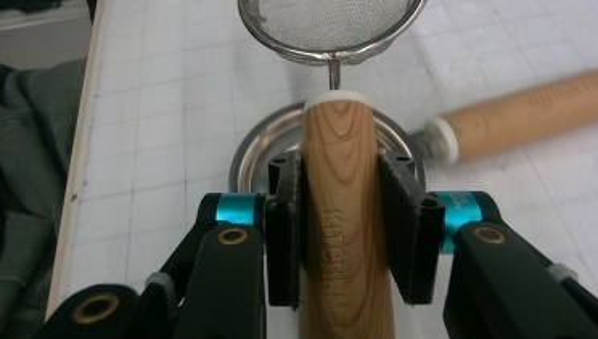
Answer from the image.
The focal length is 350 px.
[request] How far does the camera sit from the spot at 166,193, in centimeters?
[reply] 14.9
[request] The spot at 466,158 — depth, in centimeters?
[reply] 13.1
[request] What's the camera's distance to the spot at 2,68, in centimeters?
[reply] 30.0
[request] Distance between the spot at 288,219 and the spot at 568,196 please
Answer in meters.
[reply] 0.123
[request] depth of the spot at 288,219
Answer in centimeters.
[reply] 7.0
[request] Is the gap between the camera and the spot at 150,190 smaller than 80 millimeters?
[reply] no
